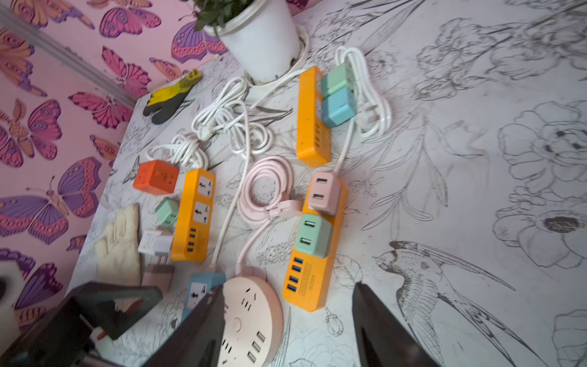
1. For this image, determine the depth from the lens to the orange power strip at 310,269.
About 25.5 cm
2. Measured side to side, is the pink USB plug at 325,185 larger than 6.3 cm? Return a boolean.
False
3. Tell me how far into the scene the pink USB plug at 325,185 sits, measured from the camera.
About 23.4 cm
